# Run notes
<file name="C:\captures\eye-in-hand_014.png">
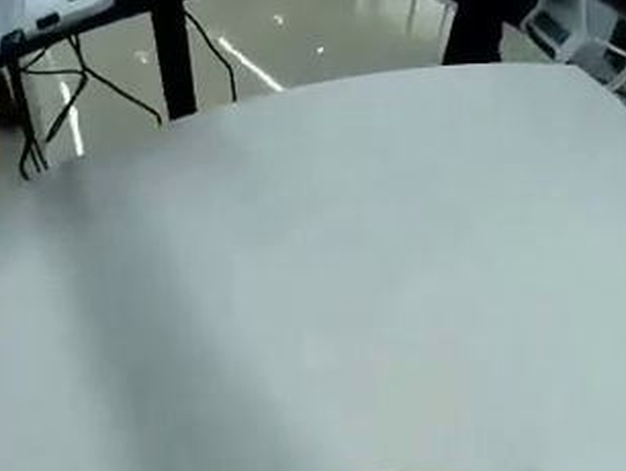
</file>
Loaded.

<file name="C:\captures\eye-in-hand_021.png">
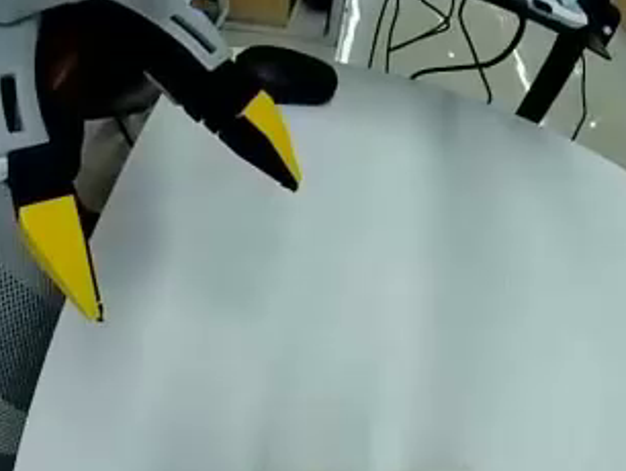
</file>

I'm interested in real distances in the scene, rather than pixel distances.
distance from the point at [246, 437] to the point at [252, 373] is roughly 37 mm
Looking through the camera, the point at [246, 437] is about 213 mm away.
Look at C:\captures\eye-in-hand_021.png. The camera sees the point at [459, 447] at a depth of 226 mm.
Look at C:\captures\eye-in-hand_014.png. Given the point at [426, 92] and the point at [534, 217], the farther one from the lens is the point at [426, 92].
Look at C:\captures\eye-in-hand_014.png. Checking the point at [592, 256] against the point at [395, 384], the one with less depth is the point at [395, 384].
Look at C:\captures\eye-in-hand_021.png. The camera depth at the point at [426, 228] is 310 mm.
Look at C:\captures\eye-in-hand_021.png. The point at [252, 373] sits 233 mm from the camera.
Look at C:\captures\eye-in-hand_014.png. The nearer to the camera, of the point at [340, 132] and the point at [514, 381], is the point at [514, 381].
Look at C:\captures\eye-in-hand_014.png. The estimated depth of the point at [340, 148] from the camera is 372 mm.
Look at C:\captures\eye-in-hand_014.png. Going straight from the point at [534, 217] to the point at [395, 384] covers 217 mm.
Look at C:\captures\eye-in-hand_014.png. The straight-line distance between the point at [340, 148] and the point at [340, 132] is 26 mm.
